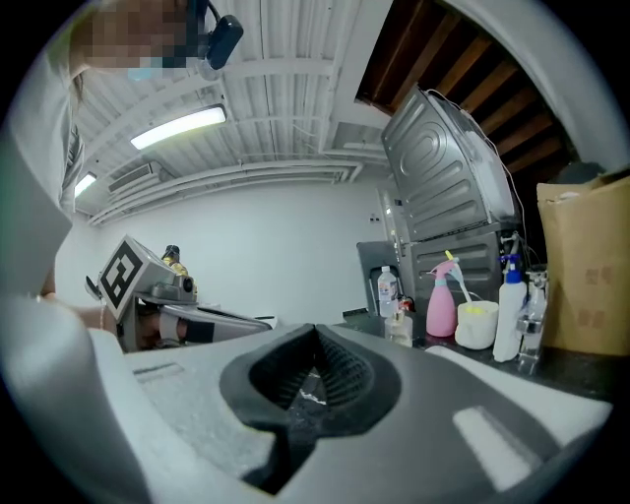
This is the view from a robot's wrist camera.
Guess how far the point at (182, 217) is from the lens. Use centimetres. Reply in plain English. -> Close to 199 cm.
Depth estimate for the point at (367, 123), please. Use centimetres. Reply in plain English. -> Roughly 140 cm.
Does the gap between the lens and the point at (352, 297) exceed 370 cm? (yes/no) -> no
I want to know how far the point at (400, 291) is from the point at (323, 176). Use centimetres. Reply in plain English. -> approx 221 cm
